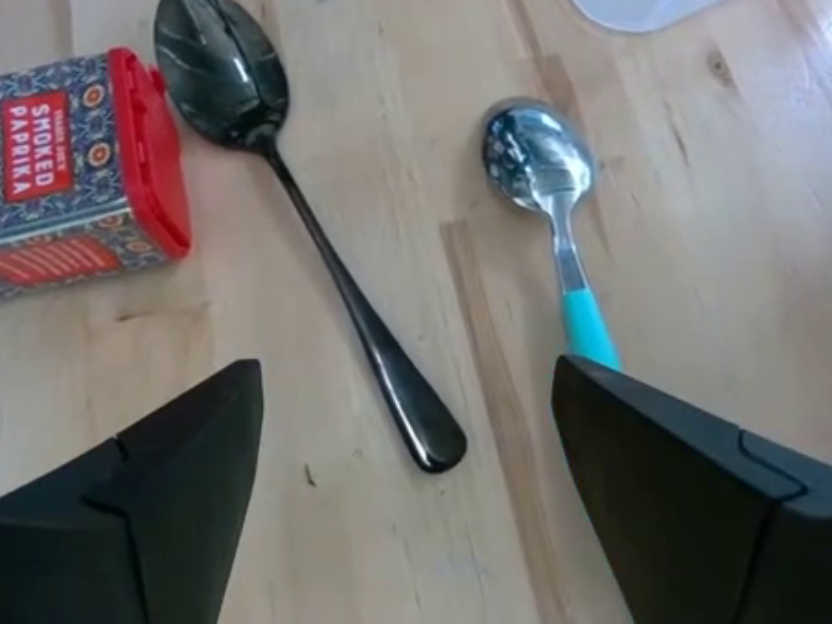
Give the lateral move that would center the gripper on the spoons near column 306, row 219.

Left 0.032 m.

How much up-down offset separates the spoons near column 306, row 219 from the TCP's approach line in the tool frame?

Up 0.002 m.

How far is the spoons near column 306, row 219 in front of your fingers, counting only the gripper's forward direction?

0.119 m.

